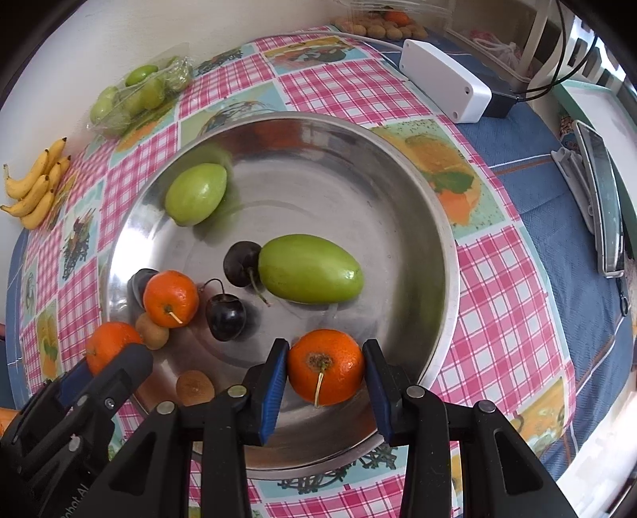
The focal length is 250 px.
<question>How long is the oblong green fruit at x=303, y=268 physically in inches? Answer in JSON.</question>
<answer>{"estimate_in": 2.1}</answer>
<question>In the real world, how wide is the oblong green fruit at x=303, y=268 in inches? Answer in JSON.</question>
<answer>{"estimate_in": 1.3}</answer>
